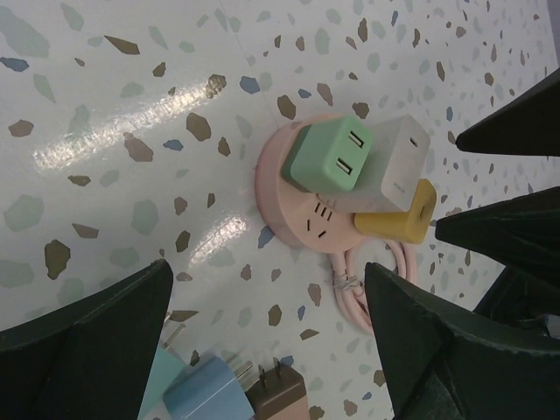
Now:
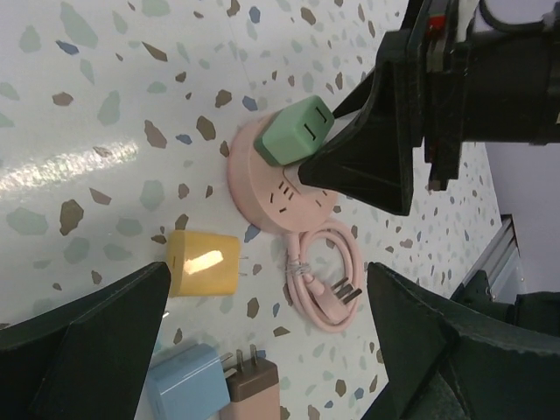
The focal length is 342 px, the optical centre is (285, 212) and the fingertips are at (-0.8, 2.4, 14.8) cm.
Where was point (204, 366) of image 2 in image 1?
[222, 387]
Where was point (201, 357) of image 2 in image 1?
[219, 377]
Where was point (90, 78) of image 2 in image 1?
[49, 96]
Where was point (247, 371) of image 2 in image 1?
[271, 385]
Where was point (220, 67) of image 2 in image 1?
[207, 47]
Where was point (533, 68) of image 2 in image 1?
out of view
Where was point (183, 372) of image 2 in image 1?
[200, 397]
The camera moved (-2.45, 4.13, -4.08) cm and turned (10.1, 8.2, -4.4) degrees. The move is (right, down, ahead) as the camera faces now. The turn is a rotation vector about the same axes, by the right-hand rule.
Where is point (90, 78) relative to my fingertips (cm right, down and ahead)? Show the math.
Match in image 1: (49, 96)
Lens distortion: small
Without the rotation = (49, 96) rotated by (-10.1, -8.2, 4.4) degrees = (-8, 130)
Parallax in x = -8 - 90 = -98 px
Pixels from centre = -8 - 285 = -293 px
Depth = (focal length * move right - pixels from centre * move ahead) / parallax = (342 * (-2.45) - (-293) * (-4.08)) / (-98) = (-837.9 - 1195.44) / (-98) = -2033.34 / (-98) = 20.7 cm
Right of the camera ~ -11.9 cm
Down from the camera ~ -8.3 cm
Offset = (right, down, depth) - fingertips = (-11.9, -8.3, 20.7) - (-0.8, 2.4, 14.8) = (-11.1, -10.7, 5.9) cm
Between the fingers? no
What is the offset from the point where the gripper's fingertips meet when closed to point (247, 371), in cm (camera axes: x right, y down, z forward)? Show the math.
Match in image 1: (271, 385)
Lens distortion: small
Without the rotation = (271, 385) rotated by (-10.1, -8.2, 4.4) degrees = (199, 470)
Parallax in y = 470 - 371 = 99 px
Pixels from centre = 470 - 212 = 258 px
Depth = (focal length * move down - pixels from centre * move ahead) / parallax = (342 * 4.13 - 258 * (-4.08)) / 99 = (1412.46 - (-1052.64)) / 99 = 2465.1 / 99 = 24.9 cm
Right of the camera = (x - centre x) * depth / focal length = (247 - 285) * 24.9 / 342 = -2.8 cm
Down from the camera = (y - centre y) * depth / focal length = (371 - 212) * 24.9 / 342 = 11.6 cm
Offset = (right, down, depth) - fingertips = (-2.8, 11.6, 24.9) - (-0.8, 2.4, 14.8) = (-2.0, 9.2, 10.1) cm
Between the fingers? no
